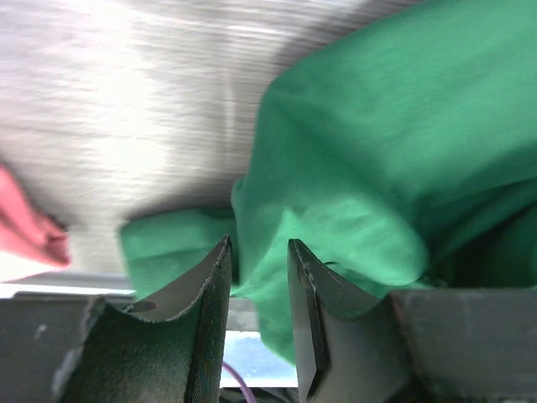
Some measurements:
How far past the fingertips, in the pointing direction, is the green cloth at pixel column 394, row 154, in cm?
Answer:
4.2
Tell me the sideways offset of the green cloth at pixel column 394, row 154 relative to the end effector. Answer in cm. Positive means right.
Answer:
6.6
